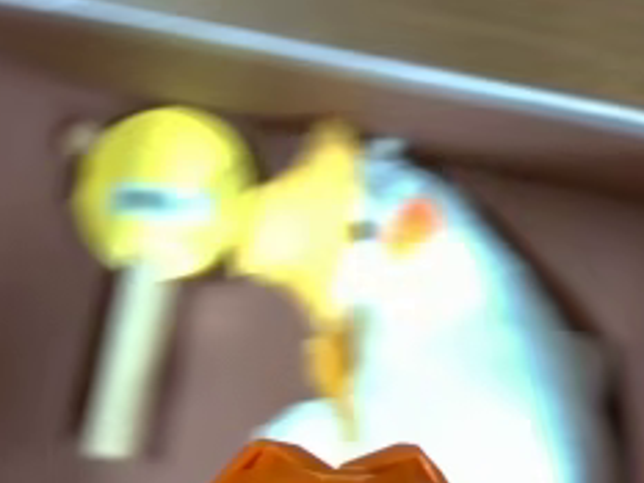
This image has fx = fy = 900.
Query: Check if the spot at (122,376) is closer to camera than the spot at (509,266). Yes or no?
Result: no
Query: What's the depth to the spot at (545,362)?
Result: 7.9 inches
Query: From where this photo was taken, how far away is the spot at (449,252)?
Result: 8.6 inches
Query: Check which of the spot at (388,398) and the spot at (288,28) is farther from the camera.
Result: the spot at (288,28)
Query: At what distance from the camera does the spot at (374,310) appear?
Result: 8.6 inches
